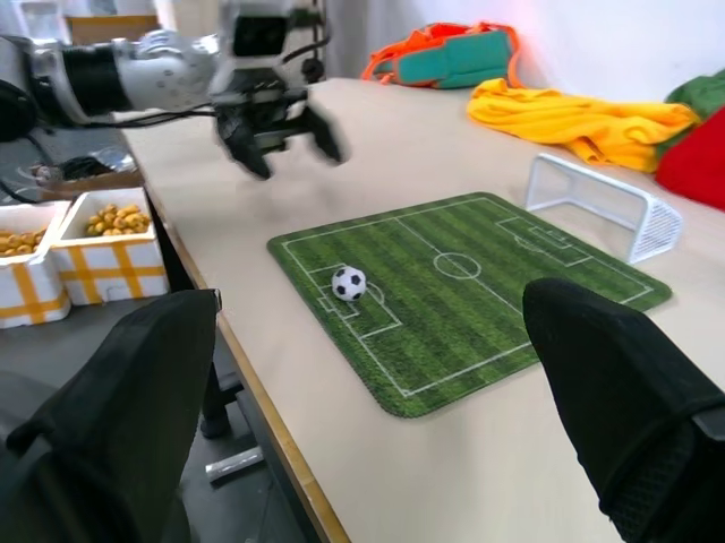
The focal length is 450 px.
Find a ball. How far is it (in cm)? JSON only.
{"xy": [348, 279], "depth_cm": 29.6}
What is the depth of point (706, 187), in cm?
46.7
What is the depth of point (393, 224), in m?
0.392
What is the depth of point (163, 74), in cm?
37.8
